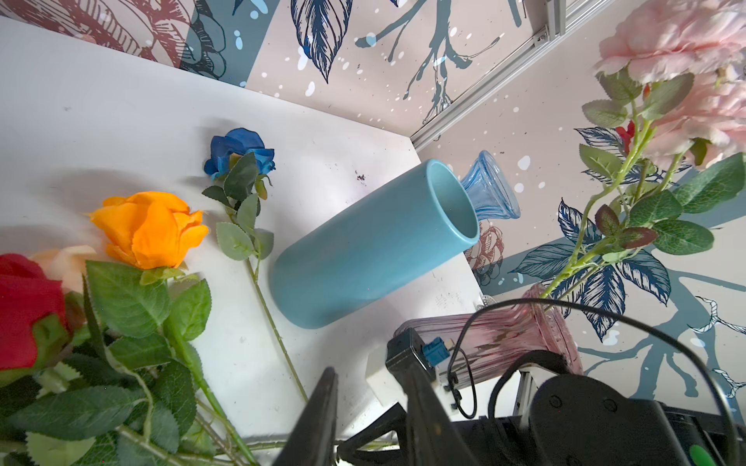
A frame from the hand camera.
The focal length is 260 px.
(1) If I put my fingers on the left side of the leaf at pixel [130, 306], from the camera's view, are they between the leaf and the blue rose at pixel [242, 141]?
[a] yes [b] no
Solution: [b]
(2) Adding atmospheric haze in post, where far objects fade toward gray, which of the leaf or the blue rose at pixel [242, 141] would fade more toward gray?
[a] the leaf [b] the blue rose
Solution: [b]
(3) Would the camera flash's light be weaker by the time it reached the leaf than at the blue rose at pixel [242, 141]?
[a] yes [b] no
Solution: [b]
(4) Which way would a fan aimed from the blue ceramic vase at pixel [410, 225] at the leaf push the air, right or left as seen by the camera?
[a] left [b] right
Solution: [a]
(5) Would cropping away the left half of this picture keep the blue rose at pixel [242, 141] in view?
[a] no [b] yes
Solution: [a]
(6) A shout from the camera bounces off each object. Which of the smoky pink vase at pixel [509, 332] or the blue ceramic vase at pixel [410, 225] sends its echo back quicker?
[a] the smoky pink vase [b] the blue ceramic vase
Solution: [b]
